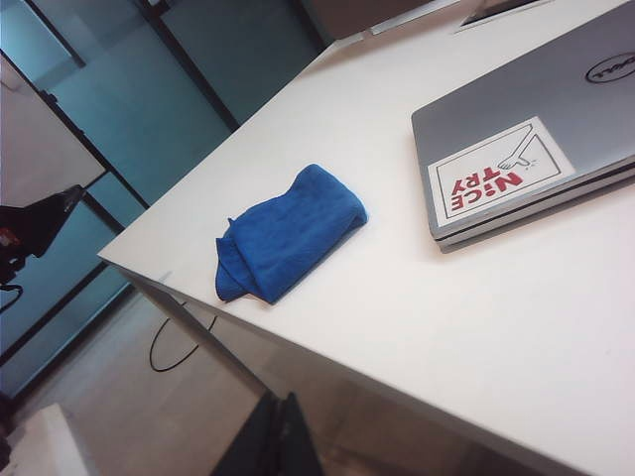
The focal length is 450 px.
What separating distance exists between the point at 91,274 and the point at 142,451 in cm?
140.7

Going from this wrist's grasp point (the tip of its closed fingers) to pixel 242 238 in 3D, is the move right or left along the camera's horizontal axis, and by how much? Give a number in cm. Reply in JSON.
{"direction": "left", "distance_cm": 7.9}

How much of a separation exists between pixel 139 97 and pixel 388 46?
88.63 inches

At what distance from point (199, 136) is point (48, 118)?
1.263m

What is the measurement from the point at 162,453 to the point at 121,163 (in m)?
1.778

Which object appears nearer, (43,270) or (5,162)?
(5,162)

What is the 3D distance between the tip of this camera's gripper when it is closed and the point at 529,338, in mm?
179

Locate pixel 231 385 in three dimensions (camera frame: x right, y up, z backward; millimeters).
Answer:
(-307, -499, -1518)

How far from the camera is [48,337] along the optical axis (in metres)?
2.512

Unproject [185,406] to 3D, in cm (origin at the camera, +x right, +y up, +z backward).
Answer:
(-48.1, -59.1, -157.9)

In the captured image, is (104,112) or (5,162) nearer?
(5,162)

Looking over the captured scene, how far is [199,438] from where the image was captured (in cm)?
140.5

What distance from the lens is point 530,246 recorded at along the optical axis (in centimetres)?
27.9

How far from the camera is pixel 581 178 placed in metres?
0.275

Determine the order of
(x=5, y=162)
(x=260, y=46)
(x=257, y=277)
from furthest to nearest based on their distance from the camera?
(x=260, y=46) > (x=5, y=162) > (x=257, y=277)

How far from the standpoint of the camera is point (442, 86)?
552 mm

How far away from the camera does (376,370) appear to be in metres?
0.272

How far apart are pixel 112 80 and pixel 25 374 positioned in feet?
5.558

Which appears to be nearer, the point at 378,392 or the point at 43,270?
the point at 378,392

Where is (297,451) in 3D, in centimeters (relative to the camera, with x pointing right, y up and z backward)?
(-0.5, -3.8, -7.9)

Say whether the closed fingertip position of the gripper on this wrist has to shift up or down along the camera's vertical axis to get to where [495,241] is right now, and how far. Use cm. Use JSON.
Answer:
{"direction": "up", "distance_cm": 3.4}

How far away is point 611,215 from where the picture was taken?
0.263 m

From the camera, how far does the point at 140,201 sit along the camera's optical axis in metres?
2.694

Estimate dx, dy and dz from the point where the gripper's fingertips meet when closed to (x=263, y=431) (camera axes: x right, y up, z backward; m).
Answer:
(-0.002, 0.001, 0.011)

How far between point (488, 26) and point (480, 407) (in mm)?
573

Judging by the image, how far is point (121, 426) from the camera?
5.588 feet

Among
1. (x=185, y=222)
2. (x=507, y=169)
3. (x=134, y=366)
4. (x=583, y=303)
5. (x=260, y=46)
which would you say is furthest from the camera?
(x=260, y=46)
